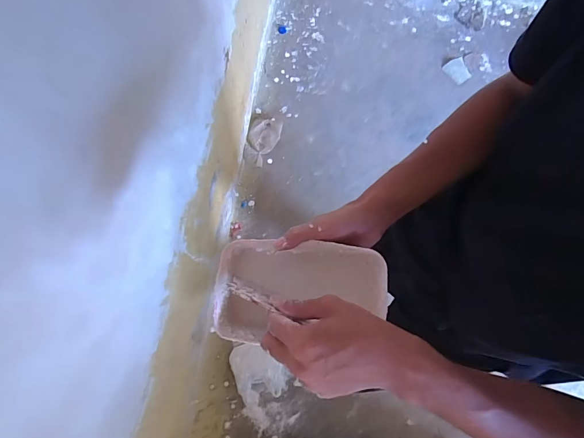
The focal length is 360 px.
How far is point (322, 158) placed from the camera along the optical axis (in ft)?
5.090

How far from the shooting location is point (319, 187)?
1.508 metres

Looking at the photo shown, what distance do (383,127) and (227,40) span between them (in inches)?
32.46

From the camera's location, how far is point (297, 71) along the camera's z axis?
1.633 m

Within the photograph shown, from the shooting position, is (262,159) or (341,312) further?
(262,159)

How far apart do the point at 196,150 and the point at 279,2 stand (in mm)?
1241

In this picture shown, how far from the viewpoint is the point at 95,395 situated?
72.7 cm

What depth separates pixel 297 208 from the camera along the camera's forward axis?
1475 millimetres

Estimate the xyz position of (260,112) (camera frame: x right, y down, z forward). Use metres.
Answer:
(-0.140, -0.473, 1.580)

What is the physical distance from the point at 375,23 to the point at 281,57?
50.2cm

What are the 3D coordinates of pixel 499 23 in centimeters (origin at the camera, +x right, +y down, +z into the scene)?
(104.7, -98.6, 176.3)

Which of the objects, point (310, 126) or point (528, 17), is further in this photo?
point (528, 17)

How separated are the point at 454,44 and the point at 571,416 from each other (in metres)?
1.800

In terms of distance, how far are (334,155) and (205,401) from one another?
1.082 meters

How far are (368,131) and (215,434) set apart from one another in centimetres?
133.1

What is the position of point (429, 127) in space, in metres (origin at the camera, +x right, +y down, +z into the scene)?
(0.616, -0.411, 1.580)

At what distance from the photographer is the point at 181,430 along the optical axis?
49.20 inches

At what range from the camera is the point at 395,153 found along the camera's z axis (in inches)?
61.26

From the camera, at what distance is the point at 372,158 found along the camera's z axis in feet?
5.080

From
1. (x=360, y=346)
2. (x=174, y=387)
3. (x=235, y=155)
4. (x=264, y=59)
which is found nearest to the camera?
(x=360, y=346)

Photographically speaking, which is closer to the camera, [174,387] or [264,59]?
[174,387]

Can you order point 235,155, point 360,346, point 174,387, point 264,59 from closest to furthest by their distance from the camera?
point 360,346 < point 174,387 < point 235,155 < point 264,59

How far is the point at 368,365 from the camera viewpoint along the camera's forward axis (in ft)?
0.975
